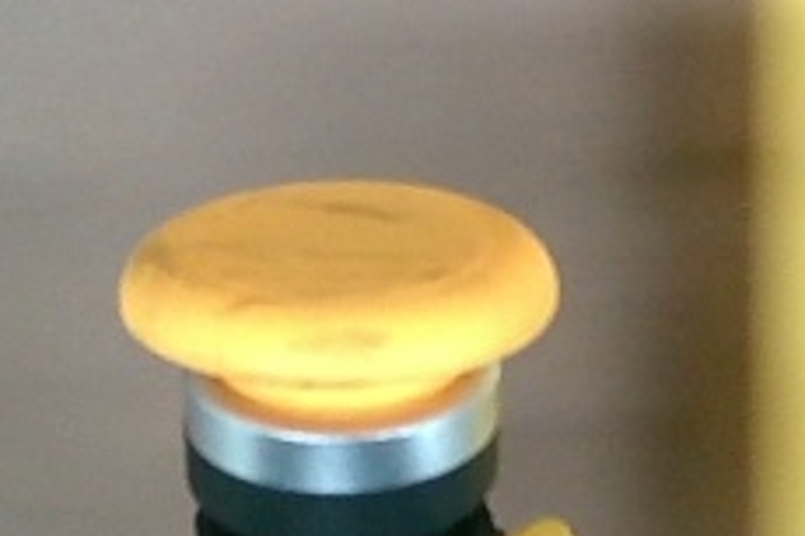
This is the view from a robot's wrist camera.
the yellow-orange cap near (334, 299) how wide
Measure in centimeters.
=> 4.0 centimeters
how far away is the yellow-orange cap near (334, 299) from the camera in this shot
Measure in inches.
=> Close to 4.7 inches.
